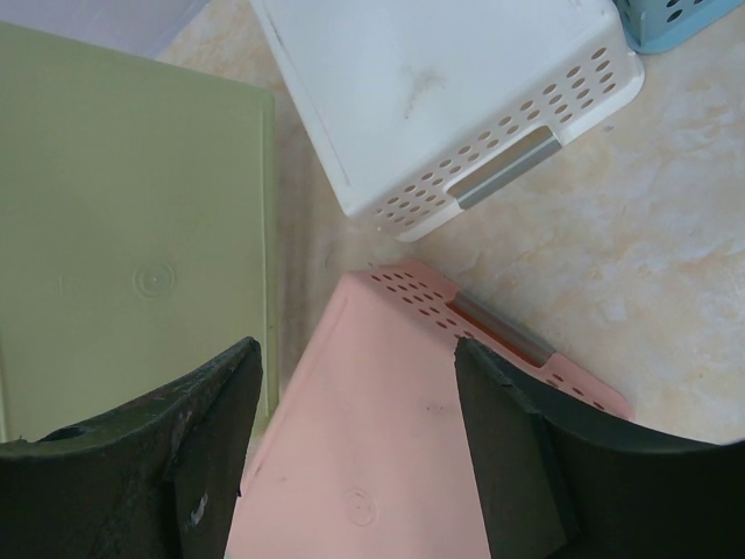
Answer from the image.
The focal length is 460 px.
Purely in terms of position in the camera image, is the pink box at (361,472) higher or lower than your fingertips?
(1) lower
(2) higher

(1)

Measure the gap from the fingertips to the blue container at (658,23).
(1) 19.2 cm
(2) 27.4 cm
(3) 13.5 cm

(2)

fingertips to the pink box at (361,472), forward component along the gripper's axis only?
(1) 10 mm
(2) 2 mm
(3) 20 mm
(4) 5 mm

(3)

